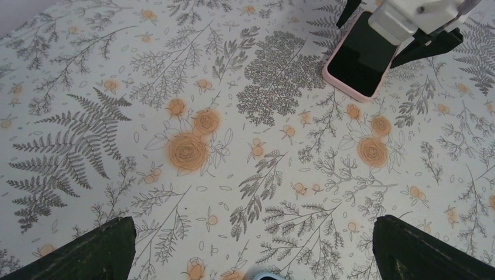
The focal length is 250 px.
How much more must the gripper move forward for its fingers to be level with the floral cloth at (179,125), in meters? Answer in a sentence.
Along the gripper's pointing direction, the floral cloth at (179,125) lies ahead of the fingertips by 0.192 meters.

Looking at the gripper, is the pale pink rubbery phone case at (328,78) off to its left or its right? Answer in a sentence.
To bring the tool in line with the pale pink rubbery phone case at (328,78), nudge it right.

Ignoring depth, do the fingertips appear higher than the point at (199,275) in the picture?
Yes.

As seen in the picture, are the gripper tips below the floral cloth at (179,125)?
Yes.

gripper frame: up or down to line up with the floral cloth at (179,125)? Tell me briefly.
Go down.

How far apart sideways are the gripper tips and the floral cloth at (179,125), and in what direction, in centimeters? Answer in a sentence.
The horizontal offset in the image from the tool tip to the floral cloth at (179,125) is 8.2 centimeters left.

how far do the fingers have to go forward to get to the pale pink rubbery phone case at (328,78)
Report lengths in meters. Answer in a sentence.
Along the gripper's pointing direction, the pale pink rubbery phone case at (328,78) lies ahead of the fingertips by 0.263 meters.

